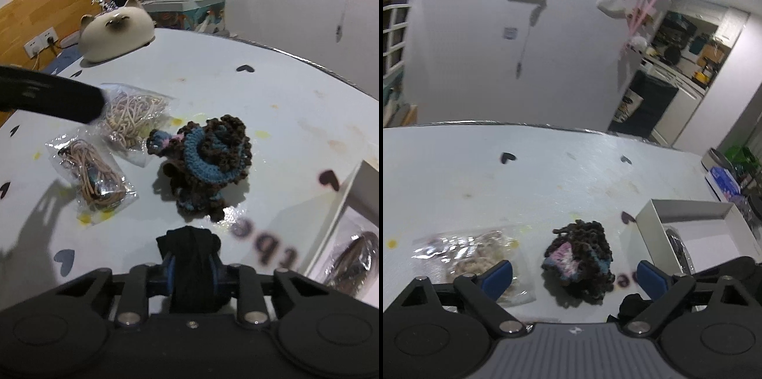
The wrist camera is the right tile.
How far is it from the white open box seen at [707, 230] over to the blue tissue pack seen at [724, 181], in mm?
217 millimetres
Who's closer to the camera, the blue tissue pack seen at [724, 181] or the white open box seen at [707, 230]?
the white open box
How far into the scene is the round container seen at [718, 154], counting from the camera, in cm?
64.9 centimetres
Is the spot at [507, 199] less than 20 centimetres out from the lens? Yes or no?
no
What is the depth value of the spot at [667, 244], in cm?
27.6 centimetres
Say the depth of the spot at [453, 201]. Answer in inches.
10.6 inches
